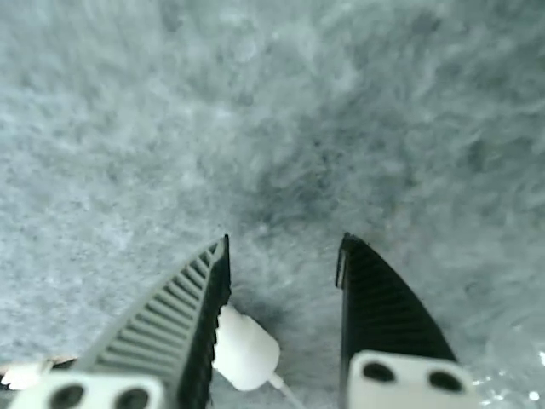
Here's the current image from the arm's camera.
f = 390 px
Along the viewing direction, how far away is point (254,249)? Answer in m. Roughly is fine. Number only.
0.13
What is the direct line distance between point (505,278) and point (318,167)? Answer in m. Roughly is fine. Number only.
0.07
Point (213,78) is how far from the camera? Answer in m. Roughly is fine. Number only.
0.09
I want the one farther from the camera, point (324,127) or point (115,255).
point (115,255)
